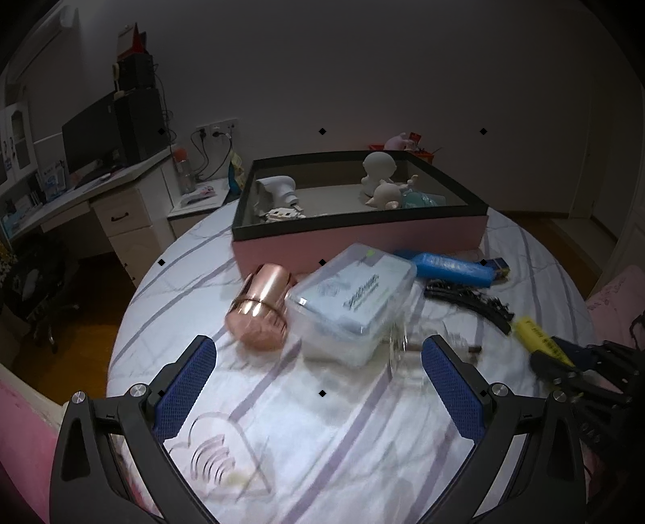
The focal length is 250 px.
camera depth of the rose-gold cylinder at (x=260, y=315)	6.3 in
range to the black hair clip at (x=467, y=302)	7.5 in
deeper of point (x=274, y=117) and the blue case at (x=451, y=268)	point (x=274, y=117)
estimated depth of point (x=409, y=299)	8.2 in
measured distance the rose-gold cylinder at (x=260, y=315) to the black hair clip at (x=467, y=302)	6.9 in
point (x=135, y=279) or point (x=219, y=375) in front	point (x=219, y=375)
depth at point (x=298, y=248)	8.9 in
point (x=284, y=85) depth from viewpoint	41.7 in
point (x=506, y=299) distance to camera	7.6 in
